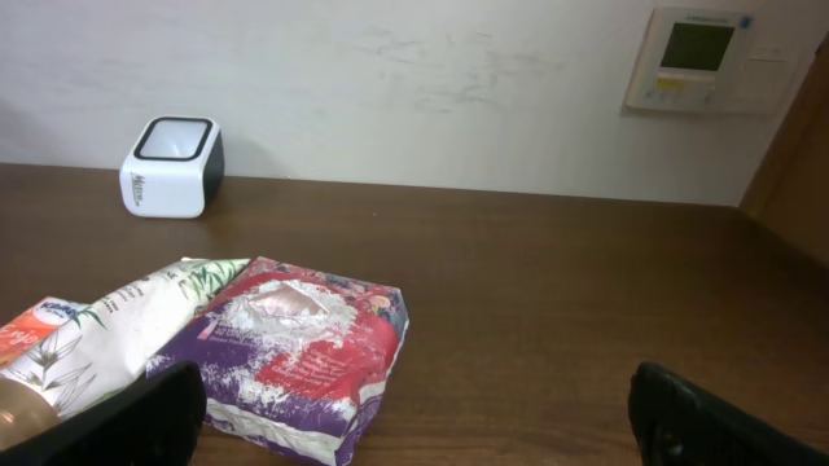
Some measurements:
estimated depth of the orange packet seen at 33,325 = 295 millimeters
